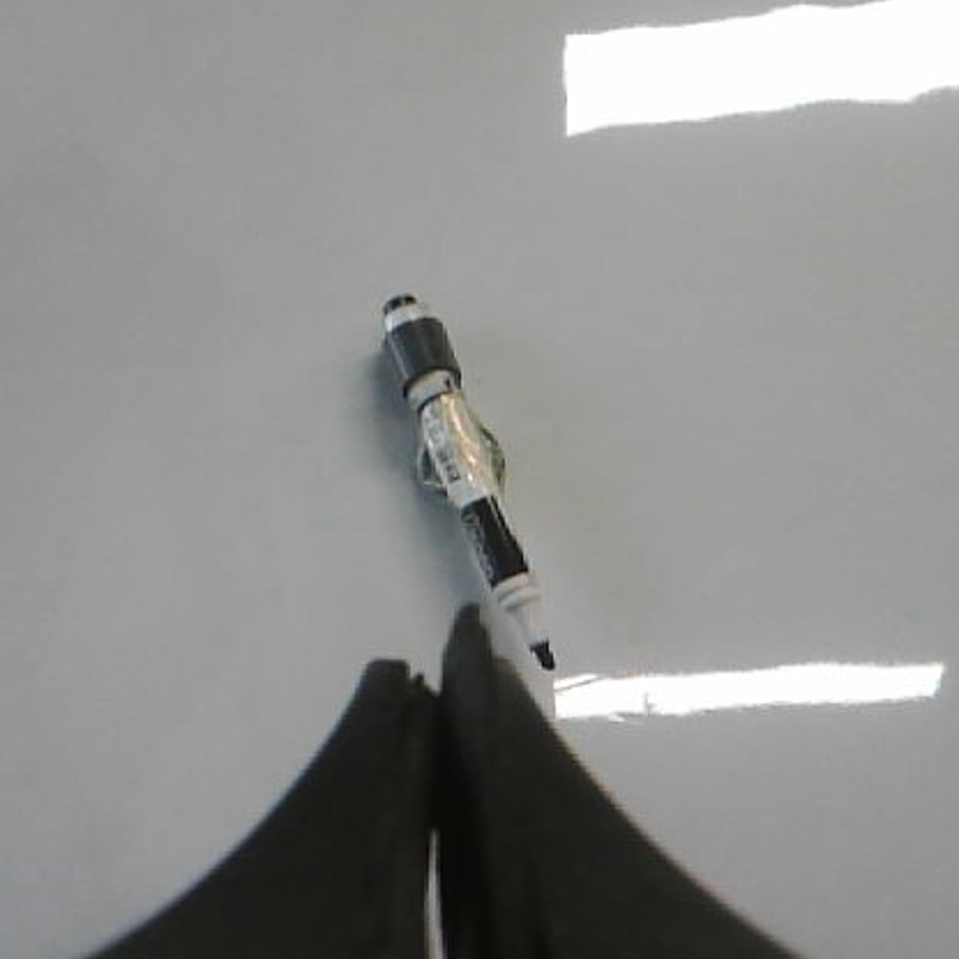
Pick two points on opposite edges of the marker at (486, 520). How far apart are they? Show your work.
Physical size ~ 13.7 cm
Endpoints: (386, 303), (554, 667)
Size in the image = sqrt((554 - 386)**2 + (667 - 303)**2) = 401 px
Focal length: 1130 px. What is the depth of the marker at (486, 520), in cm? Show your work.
Distance = focal length * physical size / size in the image = 1130 * 13.7 / 401 = 38.6 cm
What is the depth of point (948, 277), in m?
0.410
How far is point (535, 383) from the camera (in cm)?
40.7
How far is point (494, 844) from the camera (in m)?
0.084
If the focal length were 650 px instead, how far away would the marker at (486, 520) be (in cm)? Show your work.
Distance = focal length * physical size / size in the image = 650 * 13.7 / 401 = 22.2 cm
